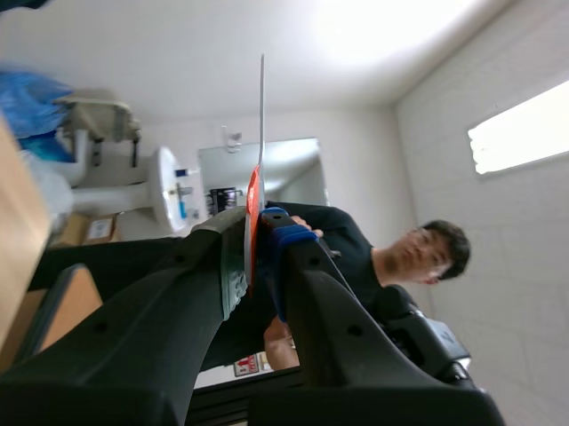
Estimate the distance from the camera to pixel (497, 81). Use m.
Answer: 1.74
depth check: pixel (476, 193) vs pixel (428, 178), which is farther
Answer: pixel (428, 178)
Compared to pixel (108, 36), how much farther from the lens is pixel (334, 49) in m?
Answer: 0.31
How far away from the viewer does pixel (162, 121) sit in m?
Answer: 2.41
Checking: how far is pixel (515, 53) from my camera right now in m?
Answer: 1.61
